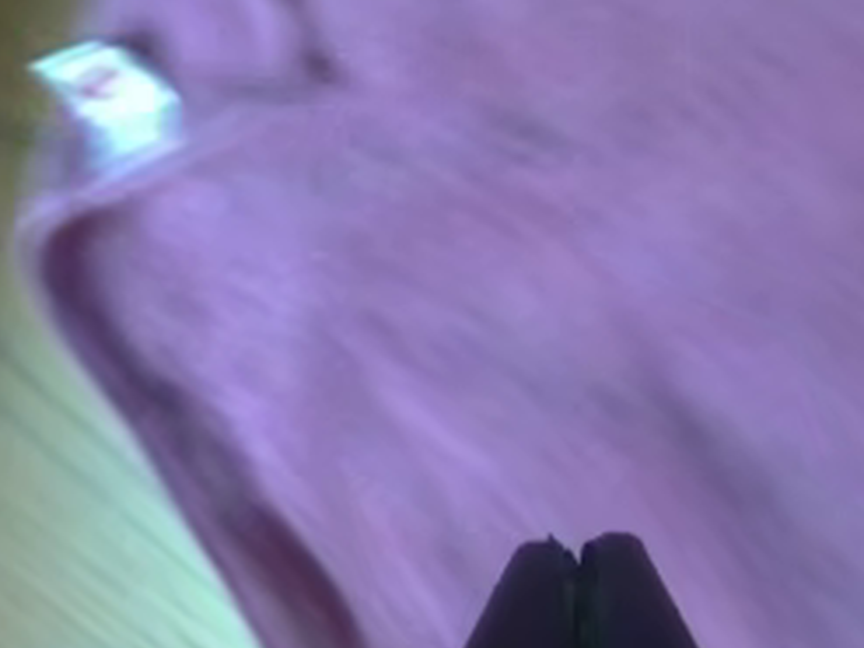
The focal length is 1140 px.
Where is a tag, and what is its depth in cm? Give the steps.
Pixel: (120, 99)
Edges: (77, 44), (156, 156)
Size in pixels = √((156 - 77)² + (156 - 44)²) = 137 px
Real size ≈ 3.5 cm
Depth = focal length × real size / size in pixels = 1140 × 3.5 / 137 = 29.1 cm
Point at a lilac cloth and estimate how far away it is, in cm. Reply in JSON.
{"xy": [764, 208], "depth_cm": 26.7}
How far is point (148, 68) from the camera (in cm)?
29.1
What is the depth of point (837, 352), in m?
0.269
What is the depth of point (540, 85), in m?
0.272
